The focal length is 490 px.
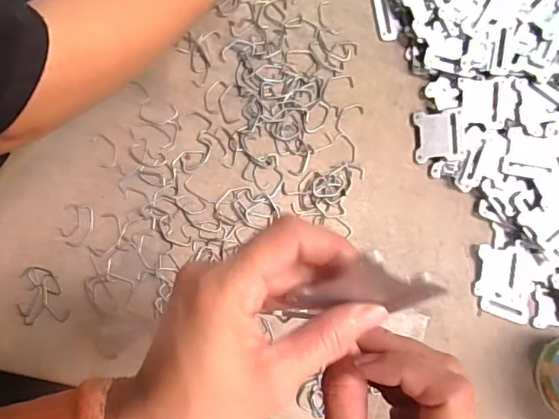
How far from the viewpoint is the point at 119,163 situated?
417 millimetres

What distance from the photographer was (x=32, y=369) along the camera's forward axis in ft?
1.210

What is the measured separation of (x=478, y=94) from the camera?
0.529 meters

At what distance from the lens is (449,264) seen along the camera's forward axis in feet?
1.678

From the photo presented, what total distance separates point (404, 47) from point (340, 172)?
0.478 feet

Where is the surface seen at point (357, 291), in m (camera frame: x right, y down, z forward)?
(0.031, 0.035, 0.215)

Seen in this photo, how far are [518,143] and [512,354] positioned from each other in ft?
0.674

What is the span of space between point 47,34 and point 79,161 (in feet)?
0.729

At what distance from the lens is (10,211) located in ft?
1.242

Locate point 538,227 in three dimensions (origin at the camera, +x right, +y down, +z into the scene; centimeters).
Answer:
(23.6, 2.0, 52.6)

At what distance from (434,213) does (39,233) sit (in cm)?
37.1

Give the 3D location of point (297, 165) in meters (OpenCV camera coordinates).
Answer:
(0.013, -0.040, 0.476)

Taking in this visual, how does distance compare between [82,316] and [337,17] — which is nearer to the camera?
[82,316]

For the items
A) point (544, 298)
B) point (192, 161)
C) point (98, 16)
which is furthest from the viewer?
point (544, 298)

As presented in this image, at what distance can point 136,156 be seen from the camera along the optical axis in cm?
42.2

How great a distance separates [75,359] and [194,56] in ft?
0.956

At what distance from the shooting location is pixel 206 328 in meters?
0.183

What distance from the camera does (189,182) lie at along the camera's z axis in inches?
17.24

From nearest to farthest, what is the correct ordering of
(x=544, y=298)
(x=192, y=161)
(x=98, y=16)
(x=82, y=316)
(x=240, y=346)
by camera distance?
(x=240, y=346) → (x=98, y=16) → (x=82, y=316) → (x=192, y=161) → (x=544, y=298)

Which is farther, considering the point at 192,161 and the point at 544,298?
the point at 544,298

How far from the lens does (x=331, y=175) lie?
483 millimetres

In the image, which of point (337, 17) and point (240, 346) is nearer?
point (240, 346)

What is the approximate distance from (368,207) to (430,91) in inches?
5.22
